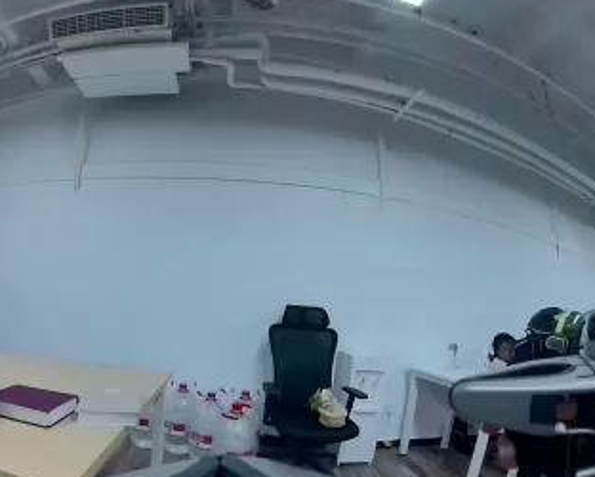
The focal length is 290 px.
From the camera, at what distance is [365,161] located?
2.671 metres

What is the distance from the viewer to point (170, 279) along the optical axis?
1997 mm

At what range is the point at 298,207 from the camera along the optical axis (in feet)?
7.861

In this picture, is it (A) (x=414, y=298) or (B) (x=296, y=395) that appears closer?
(B) (x=296, y=395)

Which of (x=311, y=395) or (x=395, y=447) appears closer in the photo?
(x=311, y=395)

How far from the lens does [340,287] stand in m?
2.307

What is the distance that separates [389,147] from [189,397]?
2.711 metres

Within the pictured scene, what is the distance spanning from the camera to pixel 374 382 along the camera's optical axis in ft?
6.253

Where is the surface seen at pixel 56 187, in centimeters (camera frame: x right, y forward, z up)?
(-200.3, 196.4, 56.9)

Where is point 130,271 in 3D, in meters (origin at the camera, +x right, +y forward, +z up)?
(-1.257, 1.937, -0.211)

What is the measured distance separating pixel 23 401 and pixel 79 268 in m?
1.790

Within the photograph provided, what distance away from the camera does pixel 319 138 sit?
2.624 m

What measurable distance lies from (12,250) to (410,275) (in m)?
3.467

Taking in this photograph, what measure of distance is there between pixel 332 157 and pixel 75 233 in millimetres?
2257

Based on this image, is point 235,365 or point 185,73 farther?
point 185,73

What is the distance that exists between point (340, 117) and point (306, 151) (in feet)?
1.733

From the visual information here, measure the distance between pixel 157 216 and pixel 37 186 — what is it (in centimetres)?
122.1

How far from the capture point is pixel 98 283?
184.8 centimetres

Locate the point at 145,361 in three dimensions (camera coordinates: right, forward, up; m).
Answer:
(-1.110, 1.785, -0.897)

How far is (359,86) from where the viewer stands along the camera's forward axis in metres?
2.151

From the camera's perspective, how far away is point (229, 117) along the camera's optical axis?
8.153 feet
